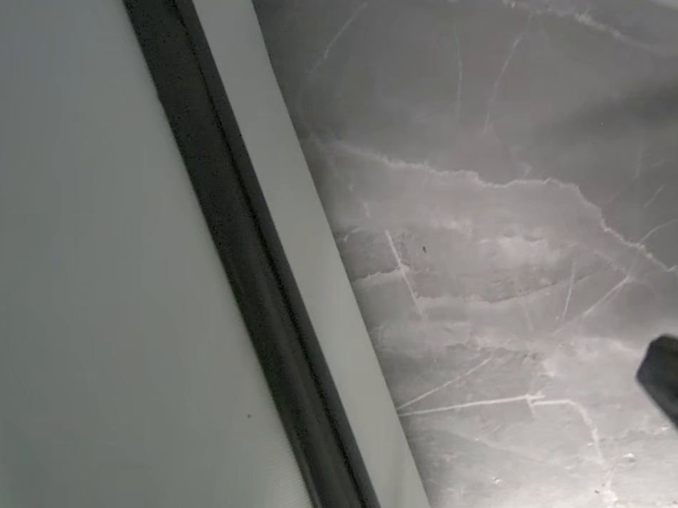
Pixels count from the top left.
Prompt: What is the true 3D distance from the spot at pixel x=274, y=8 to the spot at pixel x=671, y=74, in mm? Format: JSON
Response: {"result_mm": 212}

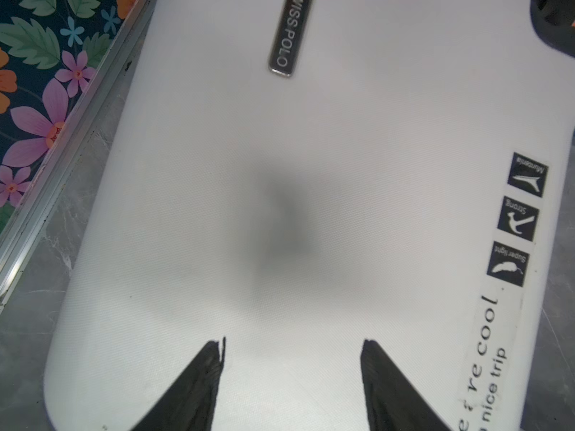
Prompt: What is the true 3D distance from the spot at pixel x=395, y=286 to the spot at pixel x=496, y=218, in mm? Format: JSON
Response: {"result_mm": 76}

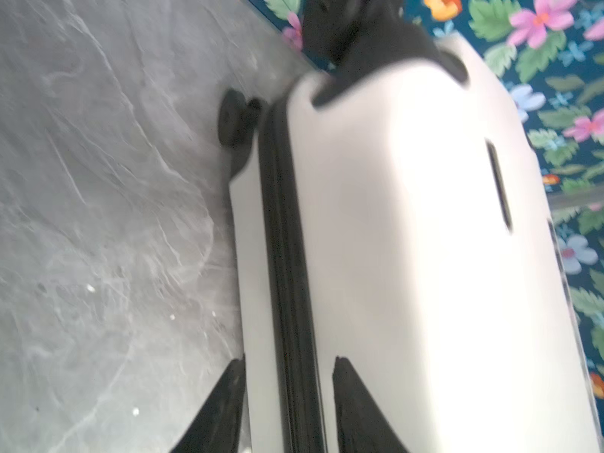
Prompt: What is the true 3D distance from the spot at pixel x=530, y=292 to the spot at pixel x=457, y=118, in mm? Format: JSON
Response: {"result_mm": 122}

